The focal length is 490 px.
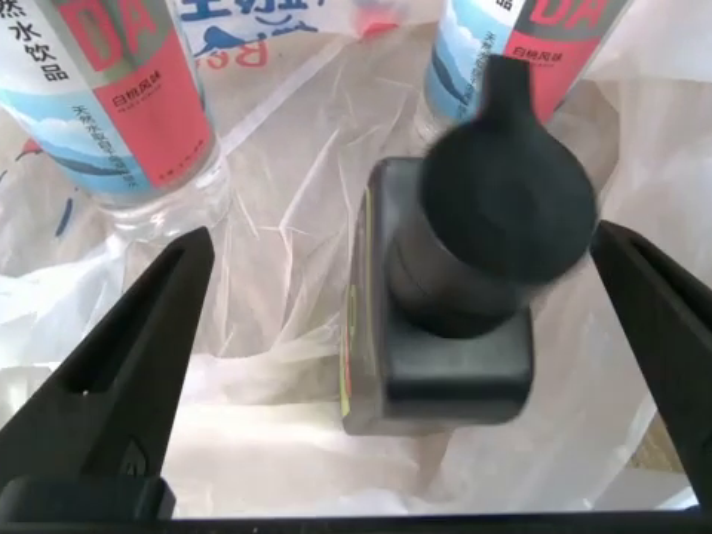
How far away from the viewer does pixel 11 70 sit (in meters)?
0.12

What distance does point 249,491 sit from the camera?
0.19m

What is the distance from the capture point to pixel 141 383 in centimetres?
8.0

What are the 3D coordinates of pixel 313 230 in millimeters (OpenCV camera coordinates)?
(-19, -17, 227)

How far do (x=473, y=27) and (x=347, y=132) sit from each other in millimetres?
97

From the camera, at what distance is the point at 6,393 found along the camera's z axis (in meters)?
0.20

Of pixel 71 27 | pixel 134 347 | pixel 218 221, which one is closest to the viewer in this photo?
pixel 134 347

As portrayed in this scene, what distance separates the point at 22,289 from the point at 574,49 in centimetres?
22.7

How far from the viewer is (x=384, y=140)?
24.0 cm

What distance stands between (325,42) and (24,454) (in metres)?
0.23

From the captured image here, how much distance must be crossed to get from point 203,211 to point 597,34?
16.2 cm

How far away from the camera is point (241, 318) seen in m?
0.21

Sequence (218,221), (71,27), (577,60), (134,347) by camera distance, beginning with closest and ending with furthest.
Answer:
(134,347), (71,27), (577,60), (218,221)

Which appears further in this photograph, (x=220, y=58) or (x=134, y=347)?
(x=220, y=58)

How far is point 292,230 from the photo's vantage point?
22.6 cm

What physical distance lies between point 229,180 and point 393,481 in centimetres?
14.9

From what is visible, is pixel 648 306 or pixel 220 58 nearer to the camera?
pixel 648 306

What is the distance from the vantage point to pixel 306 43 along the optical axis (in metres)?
0.25

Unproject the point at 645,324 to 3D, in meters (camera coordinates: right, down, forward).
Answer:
(0.059, 0.012, 0.098)

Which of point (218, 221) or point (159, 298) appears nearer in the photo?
point (159, 298)

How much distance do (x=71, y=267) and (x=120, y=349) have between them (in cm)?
14.4

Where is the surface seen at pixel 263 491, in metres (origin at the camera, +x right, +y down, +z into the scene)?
(-0.035, 0.087, 0.187)

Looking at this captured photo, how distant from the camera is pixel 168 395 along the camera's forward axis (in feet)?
0.30
